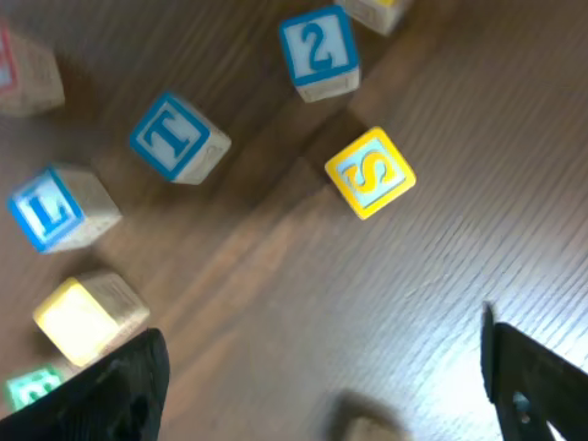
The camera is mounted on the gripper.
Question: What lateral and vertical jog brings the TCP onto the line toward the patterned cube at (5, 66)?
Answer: left 150 mm / up 59 mm

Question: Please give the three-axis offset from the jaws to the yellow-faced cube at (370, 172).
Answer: right 21 mm / up 18 mm / forward 95 mm

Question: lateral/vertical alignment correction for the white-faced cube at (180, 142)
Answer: left 65 mm / up 28 mm

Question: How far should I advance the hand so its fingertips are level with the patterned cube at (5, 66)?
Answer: 126 mm

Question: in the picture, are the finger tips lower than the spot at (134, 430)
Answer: no

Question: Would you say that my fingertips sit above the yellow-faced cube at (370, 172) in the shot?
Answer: no

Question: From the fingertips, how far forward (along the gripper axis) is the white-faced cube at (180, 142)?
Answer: 105 mm

